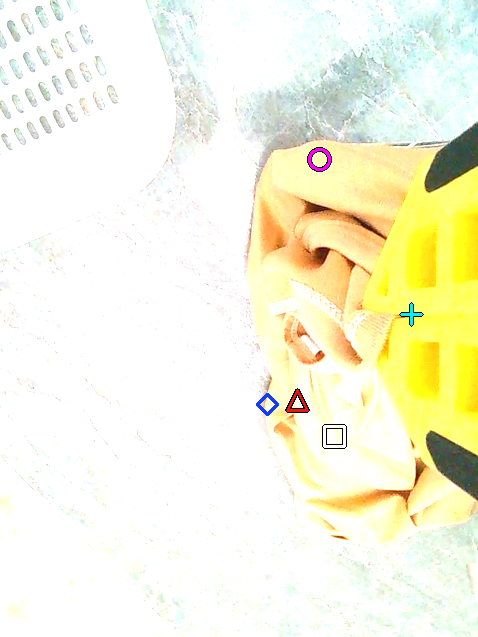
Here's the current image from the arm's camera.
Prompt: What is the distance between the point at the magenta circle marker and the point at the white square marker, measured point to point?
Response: About 21.5 cm.

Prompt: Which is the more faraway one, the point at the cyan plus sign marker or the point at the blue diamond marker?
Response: The point at the blue diamond marker.

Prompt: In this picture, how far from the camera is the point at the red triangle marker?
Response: About 30.1 cm.

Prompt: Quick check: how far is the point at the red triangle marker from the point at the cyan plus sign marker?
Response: About 24.2 cm.

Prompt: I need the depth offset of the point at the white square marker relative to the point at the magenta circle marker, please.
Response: About 11.6 cm.

